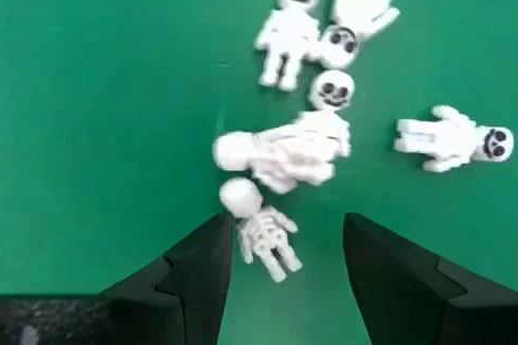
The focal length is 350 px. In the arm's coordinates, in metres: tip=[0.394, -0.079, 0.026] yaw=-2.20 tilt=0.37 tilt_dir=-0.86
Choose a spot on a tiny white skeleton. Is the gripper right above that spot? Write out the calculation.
Tiny white skeleton: at (457, 140)
Spot straight below the gripper: (288, 226)
Gap right in the image ≈ 0.051 m
Gap up in the image ≈ 0.026 m
Image right, in the arm's axes = (cos(yaw), sin(yaw)) = (cos(-2.20), sin(-2.20)) = (-0.589, -0.808)
Image up, in the arm's axes = (-sin(yaw), cos(yaw)) = (0.808, -0.589)
Move = gap right × image right + gap up × image up = 0.051 × (-0.589, -0.808) + 0.026 × (0.808, -0.589) = (-0.009, -0.057) m
New position = tip + move = (0.394, -0.079) + (-0.009, -0.057) = (0.385, -0.136) m
Length of the move = √((-0.009)² + (-0.057)²) = 0.058 m
Lined up (within 0.02 m)? 0.058 ≥ 0.02, so no
